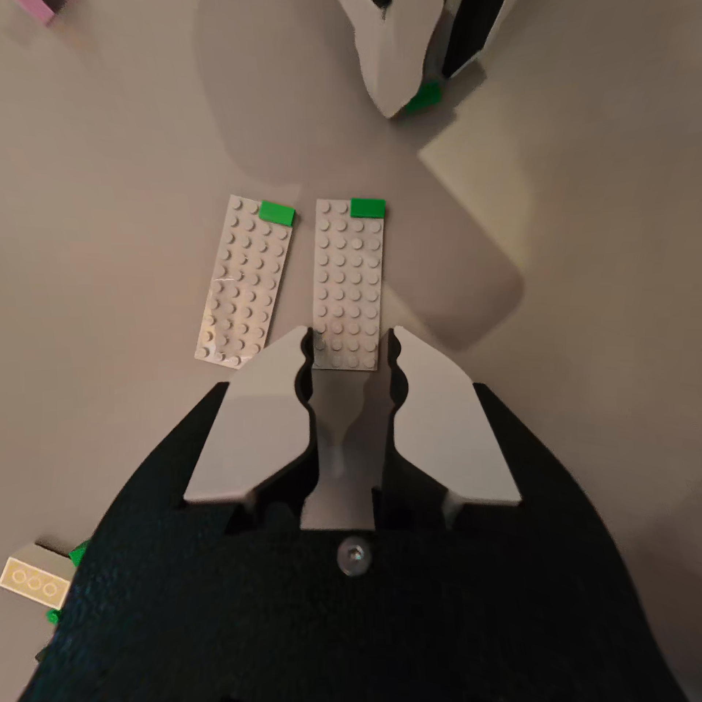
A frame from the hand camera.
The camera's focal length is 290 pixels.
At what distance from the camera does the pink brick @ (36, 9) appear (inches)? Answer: 5.2 inches
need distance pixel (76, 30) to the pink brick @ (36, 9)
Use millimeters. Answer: 14 millimeters
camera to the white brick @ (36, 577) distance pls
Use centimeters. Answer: 14.3 centimeters
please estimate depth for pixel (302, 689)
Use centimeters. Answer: 3.7 centimeters
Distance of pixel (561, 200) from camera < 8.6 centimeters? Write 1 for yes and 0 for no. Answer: 0
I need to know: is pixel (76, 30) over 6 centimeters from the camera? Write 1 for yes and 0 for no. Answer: 1
